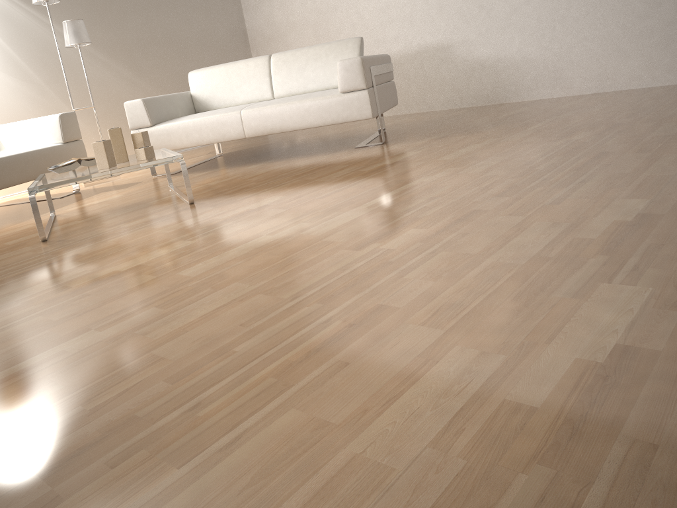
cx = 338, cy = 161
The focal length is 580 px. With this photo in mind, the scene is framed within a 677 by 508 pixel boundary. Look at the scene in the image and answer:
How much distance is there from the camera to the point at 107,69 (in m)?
5.51

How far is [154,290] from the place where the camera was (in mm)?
1632

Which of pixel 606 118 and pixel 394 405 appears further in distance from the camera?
pixel 606 118

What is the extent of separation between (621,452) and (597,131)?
7.74ft

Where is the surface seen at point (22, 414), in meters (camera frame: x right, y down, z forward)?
(-0.58, 0.46, 1.06)

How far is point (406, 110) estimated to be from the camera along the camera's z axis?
18.3ft

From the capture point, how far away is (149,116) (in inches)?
160

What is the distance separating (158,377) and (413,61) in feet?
15.1

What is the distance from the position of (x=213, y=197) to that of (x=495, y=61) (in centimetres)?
292

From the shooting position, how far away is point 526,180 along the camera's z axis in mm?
2088

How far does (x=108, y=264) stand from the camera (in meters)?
2.00

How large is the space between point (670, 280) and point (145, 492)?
979 millimetres

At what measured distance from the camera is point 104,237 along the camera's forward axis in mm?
2464

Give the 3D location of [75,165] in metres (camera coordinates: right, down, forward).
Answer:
(-1.41, 0.02, 3.10)

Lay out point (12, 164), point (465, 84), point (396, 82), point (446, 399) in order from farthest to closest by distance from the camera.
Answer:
point (396, 82) > point (465, 84) > point (12, 164) > point (446, 399)

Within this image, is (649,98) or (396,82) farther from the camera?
(396,82)

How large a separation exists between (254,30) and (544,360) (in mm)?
6200

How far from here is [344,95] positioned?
3625 mm

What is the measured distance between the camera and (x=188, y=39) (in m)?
6.19

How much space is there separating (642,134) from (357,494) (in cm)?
230

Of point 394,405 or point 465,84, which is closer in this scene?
point 394,405

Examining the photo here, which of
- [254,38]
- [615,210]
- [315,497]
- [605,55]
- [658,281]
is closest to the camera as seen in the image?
[315,497]

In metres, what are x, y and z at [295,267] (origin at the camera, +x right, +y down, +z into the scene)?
(-0.12, 0.29, 1.60)
